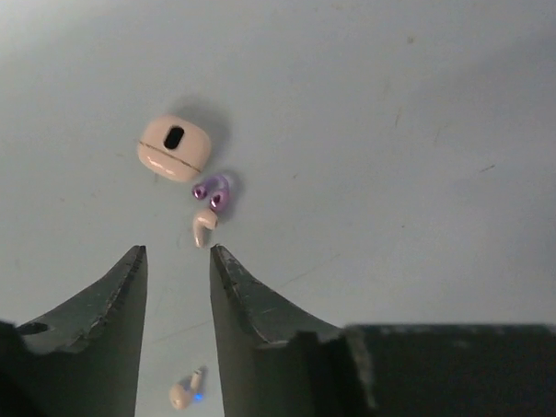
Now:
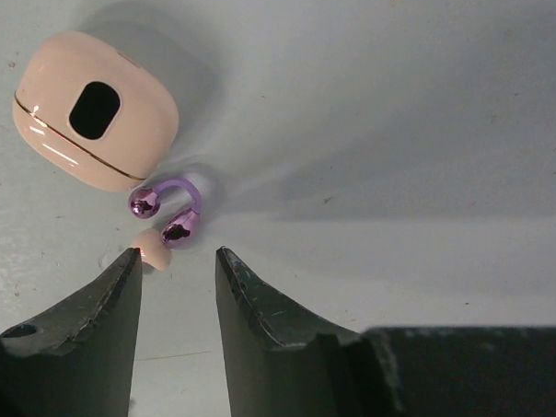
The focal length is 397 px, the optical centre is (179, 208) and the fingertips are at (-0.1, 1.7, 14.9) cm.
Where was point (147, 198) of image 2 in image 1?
[201, 188]
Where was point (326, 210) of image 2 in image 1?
[296, 183]
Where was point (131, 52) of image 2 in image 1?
[190, 120]
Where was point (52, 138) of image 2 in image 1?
[154, 155]
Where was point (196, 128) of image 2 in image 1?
[222, 152]
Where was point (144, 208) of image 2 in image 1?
[199, 194]
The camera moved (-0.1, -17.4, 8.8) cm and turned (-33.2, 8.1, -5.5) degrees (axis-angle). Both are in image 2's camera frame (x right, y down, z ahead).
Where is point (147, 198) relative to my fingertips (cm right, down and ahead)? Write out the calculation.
Match in image 1: (201, 188)
Lens distortion: small
Corrected for the turn = (201, 188) rotated by (33.2, -8.1, 5.5) degrees = (157, -82)
Disparity in y = -82 - 198 = -280 px
Pixels from centre = -82 - 208 = -290 px
Depth = (focal length * move down - pixels from centre * move ahead) / disparity = (397 * (-17.4) - (-290) * 8.8) / (-280) = (-6907.8 - (-2552)) / (-280) = -4355.8 / (-280) = 15.6 cm
Right of the camera = (x - centre x) * depth / focal length = (147 - 179) * 15.6 / 397 = -1.3 cm
Down from the camera = (y - centre y) * depth / focal length = (198 - 208) * 15.6 / 397 = -0.4 cm
Offset = (right, down, depth) - fingertips = (-1.3, -0.4, 15.6) - (-0.1, 1.7, 14.9) = (-1.2, -2.1, 0.7) cm
Between the fingers? no
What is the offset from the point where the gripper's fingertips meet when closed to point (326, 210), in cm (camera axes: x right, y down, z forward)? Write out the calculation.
Match in image 1: (296, 183)
Lens distortion: small
Corrected for the turn = (296, 183) rotated by (33.2, -8.1, 5.5) degrees = (270, -70)
Disparity in y = -70 - 210 = -280 px
Pixels from centre = -70 - 208 = -278 px
Depth = (focal length * move down - pixels from centre * move ahead) / disparity = (397 * (-17.4) - (-278) * 8.8) / (-280) = (-6907.8 - (-2446.4)) / (-280) = -4461.4 / (-280) = 15.9 cm
Right of the camera = (x - centre x) * depth / focal length = (326 - 179) * 15.9 / 397 = 5.9 cm
Down from the camera = (y - centre y) * depth / focal length = (210 - 208) * 15.9 / 397 = 0.1 cm
Offset = (right, down, depth) - fingertips = (5.9, 0.1, 15.9) - (-0.1, 1.7, 14.9) = (6.0, -1.6, 1.0) cm
Between the fingers? no
